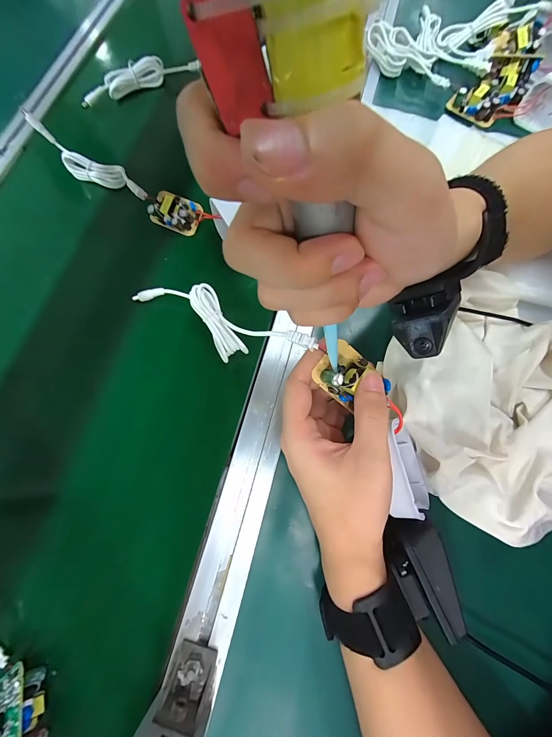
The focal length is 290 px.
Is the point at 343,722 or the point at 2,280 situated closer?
the point at 343,722

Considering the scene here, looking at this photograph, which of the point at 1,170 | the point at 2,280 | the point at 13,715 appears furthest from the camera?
the point at 2,280

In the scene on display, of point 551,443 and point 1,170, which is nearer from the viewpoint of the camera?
point 551,443

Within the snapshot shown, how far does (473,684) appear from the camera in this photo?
0.197 metres

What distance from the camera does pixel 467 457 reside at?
0.675 feet

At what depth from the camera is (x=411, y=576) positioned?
194 millimetres

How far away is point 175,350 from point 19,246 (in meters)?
0.291

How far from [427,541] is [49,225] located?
0.595 metres

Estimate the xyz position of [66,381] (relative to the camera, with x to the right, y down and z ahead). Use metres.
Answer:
(-0.277, 0.018, 0.387)

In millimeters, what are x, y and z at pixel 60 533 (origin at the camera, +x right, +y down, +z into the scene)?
(-220, 168, 299)

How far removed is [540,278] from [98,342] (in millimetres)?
508

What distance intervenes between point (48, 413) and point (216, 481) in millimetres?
226

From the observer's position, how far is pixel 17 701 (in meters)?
0.202

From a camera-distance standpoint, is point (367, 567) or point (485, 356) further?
point (485, 356)

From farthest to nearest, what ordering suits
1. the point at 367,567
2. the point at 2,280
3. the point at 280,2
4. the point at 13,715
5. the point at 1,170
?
the point at 2,280, the point at 1,170, the point at 13,715, the point at 367,567, the point at 280,2

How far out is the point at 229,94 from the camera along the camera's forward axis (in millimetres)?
82

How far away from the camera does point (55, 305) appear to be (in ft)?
1.269

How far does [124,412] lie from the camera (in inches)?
15.74

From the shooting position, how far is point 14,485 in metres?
0.315

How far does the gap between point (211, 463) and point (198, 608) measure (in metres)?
0.174

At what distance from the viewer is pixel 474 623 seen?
218 millimetres

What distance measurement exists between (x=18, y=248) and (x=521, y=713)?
0.745m

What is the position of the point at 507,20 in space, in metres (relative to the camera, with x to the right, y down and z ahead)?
(0.302, -0.454, 0.382)
